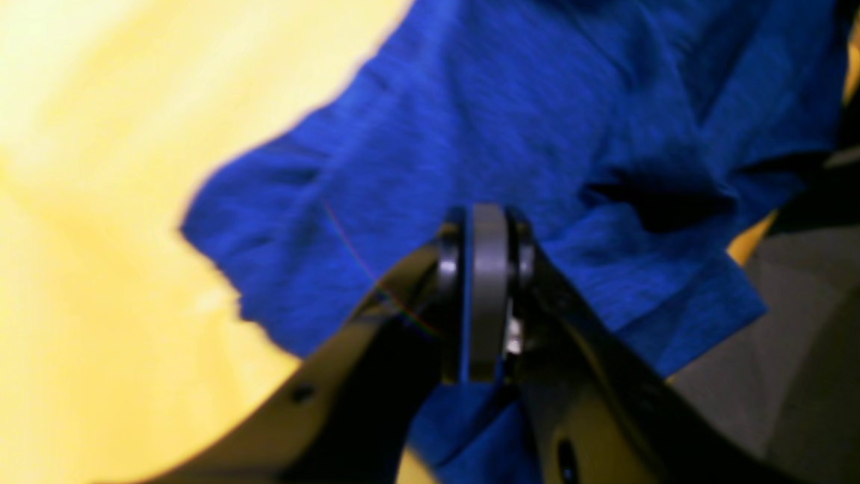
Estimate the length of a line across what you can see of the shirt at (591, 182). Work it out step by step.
Physical size ≈ 25.8 cm
Edge pixels: (206, 182), (802, 182)
Size in the image = 802 - 206 = 596 px
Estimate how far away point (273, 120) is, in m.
0.163
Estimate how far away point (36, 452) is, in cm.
13.5
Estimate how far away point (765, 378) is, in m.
1.065
